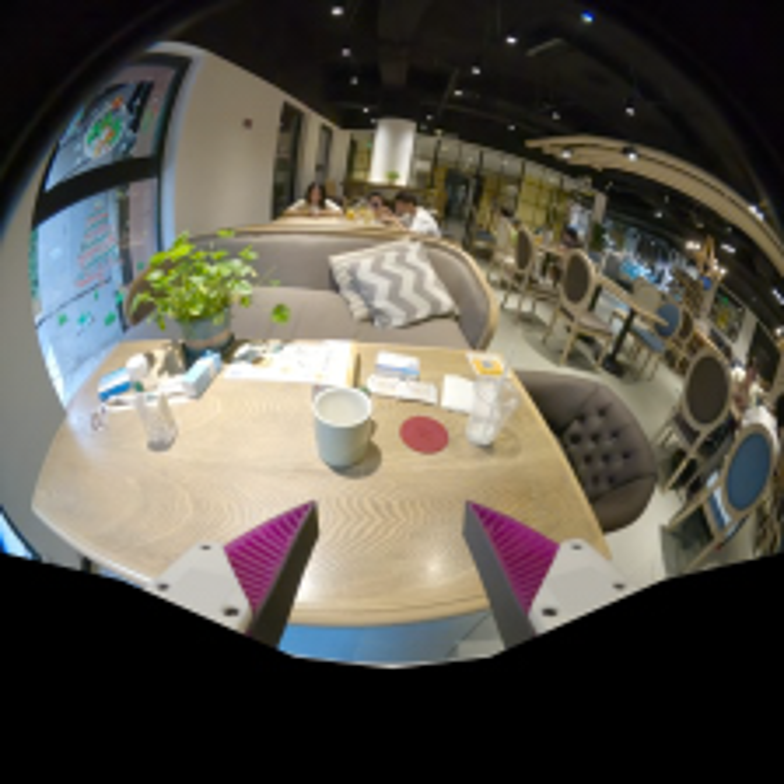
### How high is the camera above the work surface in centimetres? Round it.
39

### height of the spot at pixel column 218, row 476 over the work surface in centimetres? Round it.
0

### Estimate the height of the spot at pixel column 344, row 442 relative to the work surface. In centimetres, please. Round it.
6

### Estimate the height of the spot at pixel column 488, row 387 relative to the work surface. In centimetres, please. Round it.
10

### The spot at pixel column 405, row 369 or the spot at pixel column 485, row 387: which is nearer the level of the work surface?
spot at pixel column 405, row 369

